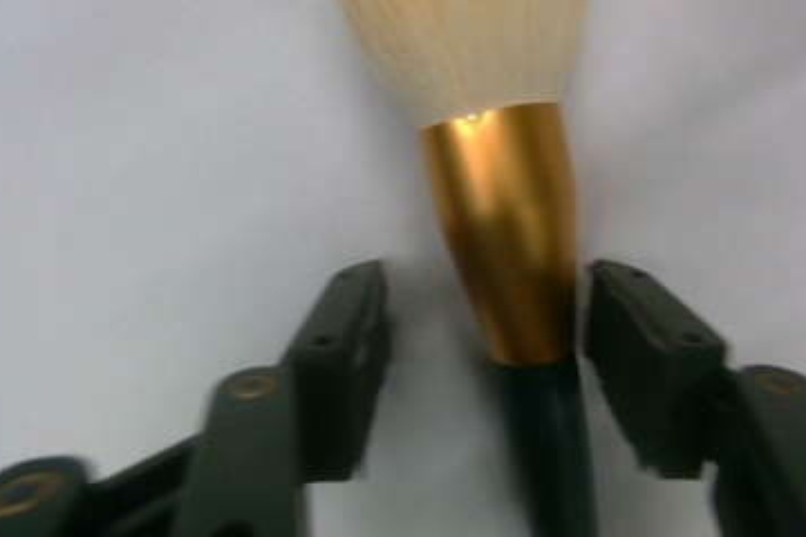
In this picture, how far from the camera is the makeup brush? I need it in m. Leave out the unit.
0.065
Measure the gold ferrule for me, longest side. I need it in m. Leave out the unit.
0.038
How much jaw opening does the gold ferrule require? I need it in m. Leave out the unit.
0.019
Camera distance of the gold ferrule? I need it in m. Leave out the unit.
0.068
